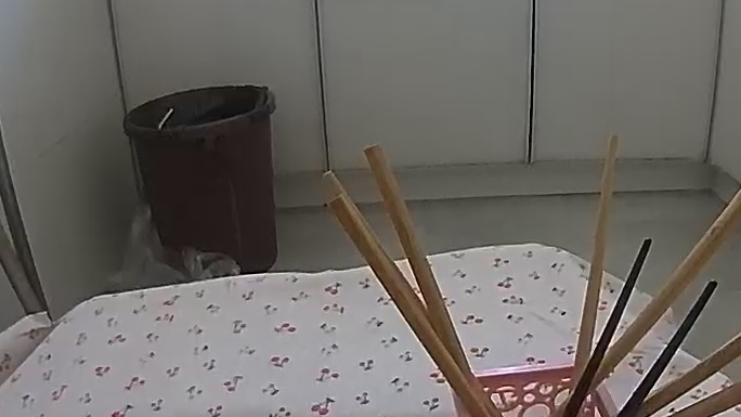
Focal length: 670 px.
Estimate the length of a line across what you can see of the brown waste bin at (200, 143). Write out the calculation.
Physical size ≈ 22.1 cm
Edge pixels: (139, 180), (272, 178)
Size in pixels = sqrt((272 - 139)^2 + (180 - 178)^2) = 133 px
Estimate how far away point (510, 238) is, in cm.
123.7
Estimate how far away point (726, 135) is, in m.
1.255
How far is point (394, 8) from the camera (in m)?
1.164
